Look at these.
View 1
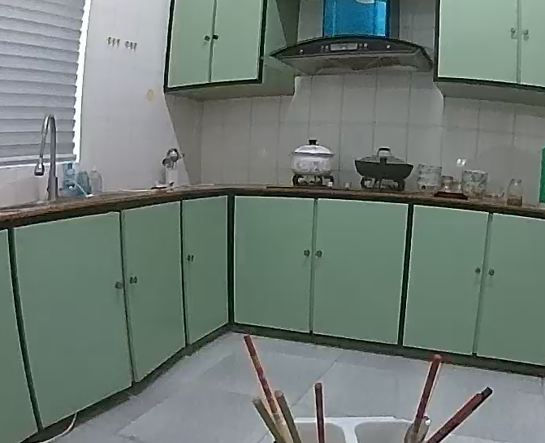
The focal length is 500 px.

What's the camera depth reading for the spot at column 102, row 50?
~2.44 metres.
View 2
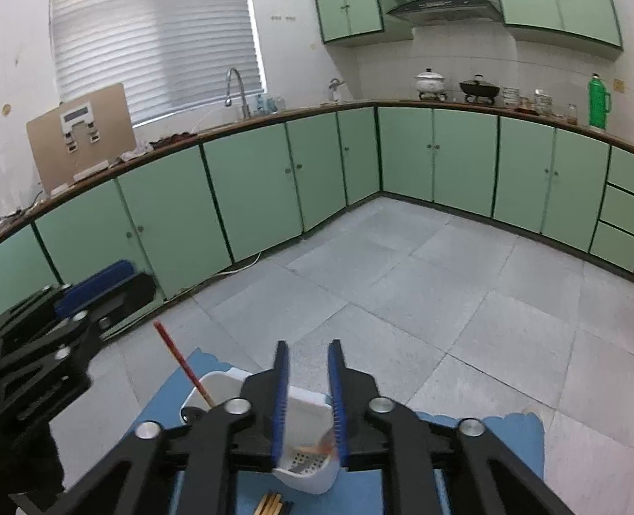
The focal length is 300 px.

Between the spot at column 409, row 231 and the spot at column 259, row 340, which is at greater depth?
The spot at column 409, row 231.
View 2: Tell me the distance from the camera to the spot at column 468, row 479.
~0.05 metres.
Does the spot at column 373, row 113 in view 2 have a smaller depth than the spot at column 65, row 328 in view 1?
Nope.
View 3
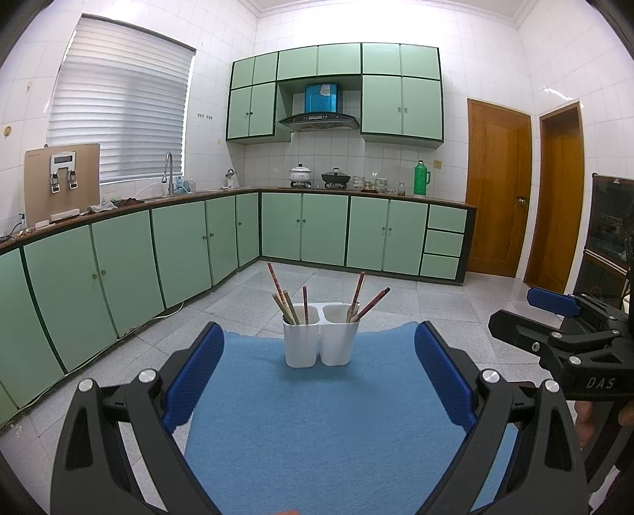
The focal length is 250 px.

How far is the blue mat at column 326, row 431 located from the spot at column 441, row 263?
~2.17 metres.
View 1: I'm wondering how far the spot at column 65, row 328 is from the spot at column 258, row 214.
~1.25 metres.
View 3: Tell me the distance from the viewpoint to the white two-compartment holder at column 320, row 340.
~0.49 metres.
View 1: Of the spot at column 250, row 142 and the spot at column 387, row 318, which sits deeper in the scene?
The spot at column 250, row 142.
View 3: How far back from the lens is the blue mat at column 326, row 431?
~0.34 metres.
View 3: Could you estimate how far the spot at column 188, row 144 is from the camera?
~2.05 metres.
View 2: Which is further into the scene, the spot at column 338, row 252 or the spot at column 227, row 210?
The spot at column 338, row 252.
